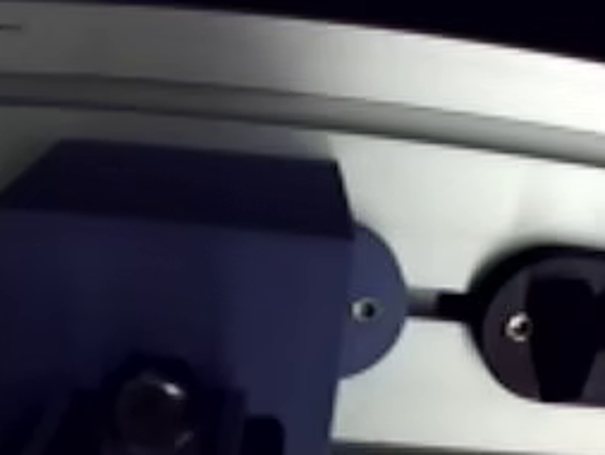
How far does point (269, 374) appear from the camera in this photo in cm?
18.5

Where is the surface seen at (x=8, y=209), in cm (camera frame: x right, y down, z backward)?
(-5.8, -0.4, -17.4)

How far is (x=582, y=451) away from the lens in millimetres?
270

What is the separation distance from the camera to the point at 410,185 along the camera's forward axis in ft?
0.807

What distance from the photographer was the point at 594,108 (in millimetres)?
240

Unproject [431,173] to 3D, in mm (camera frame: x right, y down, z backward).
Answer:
(34, -15, -245)

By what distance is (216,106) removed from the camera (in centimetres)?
24.4

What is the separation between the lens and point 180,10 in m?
0.232

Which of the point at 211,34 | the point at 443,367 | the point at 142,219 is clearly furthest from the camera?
the point at 443,367

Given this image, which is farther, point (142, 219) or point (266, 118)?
point (266, 118)

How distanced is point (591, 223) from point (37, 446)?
6.50 inches

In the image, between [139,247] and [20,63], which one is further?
[20,63]

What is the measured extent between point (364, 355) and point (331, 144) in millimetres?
57

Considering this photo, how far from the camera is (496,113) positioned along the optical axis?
0.788 feet

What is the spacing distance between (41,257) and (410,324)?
0.117 meters

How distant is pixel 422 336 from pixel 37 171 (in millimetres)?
118

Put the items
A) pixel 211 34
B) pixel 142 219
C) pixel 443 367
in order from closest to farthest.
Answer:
1. pixel 142 219
2. pixel 211 34
3. pixel 443 367

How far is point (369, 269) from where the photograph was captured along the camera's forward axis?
0.771 ft

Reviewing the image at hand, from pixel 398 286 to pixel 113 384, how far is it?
8.6 cm

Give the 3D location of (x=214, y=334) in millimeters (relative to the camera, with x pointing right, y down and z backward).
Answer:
(-18, 21, -182)

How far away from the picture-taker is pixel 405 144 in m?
0.243

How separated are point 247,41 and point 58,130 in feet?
0.183

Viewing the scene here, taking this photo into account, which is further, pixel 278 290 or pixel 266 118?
pixel 266 118
